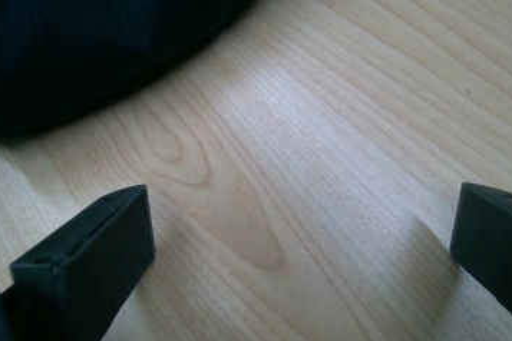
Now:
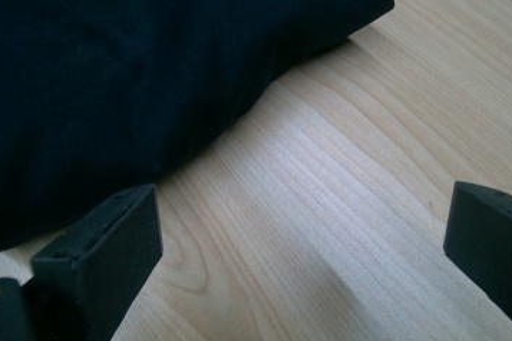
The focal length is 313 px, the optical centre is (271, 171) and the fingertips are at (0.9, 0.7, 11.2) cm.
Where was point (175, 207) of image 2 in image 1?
[173, 104]
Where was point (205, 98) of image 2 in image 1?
out of view
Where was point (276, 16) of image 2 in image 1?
out of view
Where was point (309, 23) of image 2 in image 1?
out of view
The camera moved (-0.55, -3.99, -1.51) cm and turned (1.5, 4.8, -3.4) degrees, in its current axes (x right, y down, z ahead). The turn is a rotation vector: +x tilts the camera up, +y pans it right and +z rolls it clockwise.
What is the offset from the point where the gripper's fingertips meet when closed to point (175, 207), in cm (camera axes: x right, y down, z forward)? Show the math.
In image 1: (173, 104)
Lens distortion: small
Without the rotation = (173, 104) rotated by (-1.5, -4.8, 3.4) degrees = (148, 104)
Disparity in y = 104 − 207 = -103 px
Pixels from centre = 104 − 171 = -67 px
Depth = (focal length × move down − pixels from centre × move ahead) ÷ disparity = (313 × (-3.99) − (-67) × (-1.51)) ÷ (-103) = (-1248.87 − 101.17) ÷ (-103) = -1350.04 ÷ (-103) = 13.1 cm
Right of the camera = (x − centre x) × depth ÷ focal length = (175 − 271) × 13.1 ÷ 313 = -4.0 cm
Down from the camera = (y − centre y) × depth ÷ focal length = (207 − 171) × 13.1 ÷ 313 = 1.5 cm
Offset = (right, down, depth) − fingertips = (-4.0, 1.5, 13.1) − (0.9, 0.7, 11.2) = (-4.9, 0.8, 1.9) cm
Would the fingertips close on that exact spot? no
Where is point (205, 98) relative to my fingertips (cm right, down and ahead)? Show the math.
In image 1: out of view, so can't triangulate
Estimated depth ≈ 12.0 cm
Right of the camera = (x − centre x) × depth ÷ focal length = (205 − 271) × 12.0 ÷ 313 = -2.5 cm
Down from the camera = (y − centre y) × depth ÷ focal length = (98 − 171) × 12.0 ÷ 313 = -2.8 cm
Offset = (right, down, depth) − fingertips = (-2.5, -2.8, 12.0) − (0.9, 0.7, 11.2) = (-3.4, -3.5, 0.8) cm
Would the fingertips close on that exact spot? no
